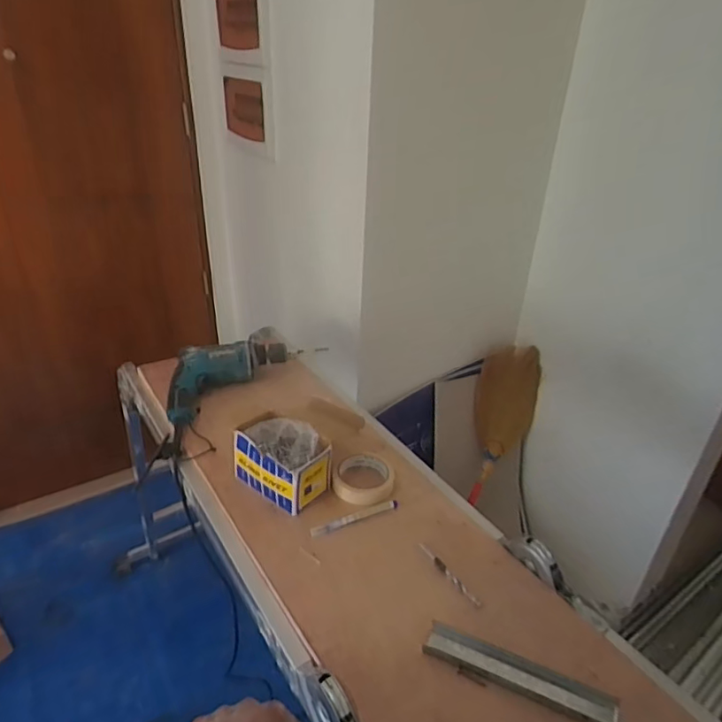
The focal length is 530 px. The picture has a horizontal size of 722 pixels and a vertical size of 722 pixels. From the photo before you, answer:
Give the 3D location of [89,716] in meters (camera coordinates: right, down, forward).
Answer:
(-0.696, 0.912, 1.371)

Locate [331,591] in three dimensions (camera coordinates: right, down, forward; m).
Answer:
(-0.038, 0.295, 0.682)

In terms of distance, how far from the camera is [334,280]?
1381mm

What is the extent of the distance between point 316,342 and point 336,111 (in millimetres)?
626

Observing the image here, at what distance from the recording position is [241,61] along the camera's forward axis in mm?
1417

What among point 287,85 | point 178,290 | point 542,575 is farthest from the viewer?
point 178,290

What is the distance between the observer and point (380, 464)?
86.8 centimetres

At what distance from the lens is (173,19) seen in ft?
5.140

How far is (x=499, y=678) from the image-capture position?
57.6cm

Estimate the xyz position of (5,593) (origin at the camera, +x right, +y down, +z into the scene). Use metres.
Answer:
(-1.080, 0.706, 1.623)

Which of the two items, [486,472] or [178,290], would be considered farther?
[178,290]

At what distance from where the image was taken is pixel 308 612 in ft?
2.151

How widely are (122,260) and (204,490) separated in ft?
4.021

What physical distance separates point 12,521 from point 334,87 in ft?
5.994

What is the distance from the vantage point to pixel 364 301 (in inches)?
55.16

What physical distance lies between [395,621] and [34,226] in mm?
1593

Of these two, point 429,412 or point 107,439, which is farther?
point 107,439

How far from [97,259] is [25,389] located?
51.5 cm

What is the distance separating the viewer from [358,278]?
127.3 centimetres

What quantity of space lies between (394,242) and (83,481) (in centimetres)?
146.5

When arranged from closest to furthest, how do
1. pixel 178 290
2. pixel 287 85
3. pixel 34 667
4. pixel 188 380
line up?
pixel 188 380 → pixel 287 85 → pixel 34 667 → pixel 178 290

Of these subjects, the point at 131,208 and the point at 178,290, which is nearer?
the point at 131,208

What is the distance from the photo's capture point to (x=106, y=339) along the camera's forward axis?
6.153ft
